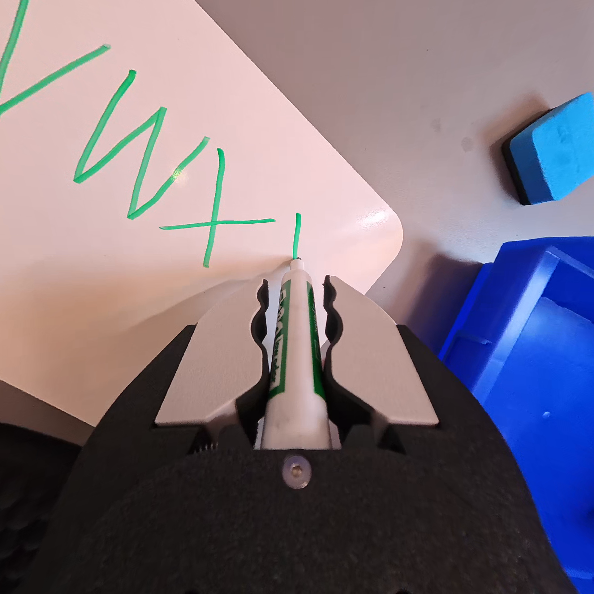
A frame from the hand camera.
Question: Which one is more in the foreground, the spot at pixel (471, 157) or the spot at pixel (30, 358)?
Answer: The spot at pixel (30, 358).

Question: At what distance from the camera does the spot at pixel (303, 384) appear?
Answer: 7.2 centimeters.

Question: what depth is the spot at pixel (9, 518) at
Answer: 14.1 centimeters.

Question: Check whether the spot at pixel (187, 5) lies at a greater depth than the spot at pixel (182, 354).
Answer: Yep.

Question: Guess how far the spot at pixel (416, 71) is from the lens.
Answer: 15.5 centimeters.

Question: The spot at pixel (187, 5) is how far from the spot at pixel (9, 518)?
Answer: 29.6 centimeters.

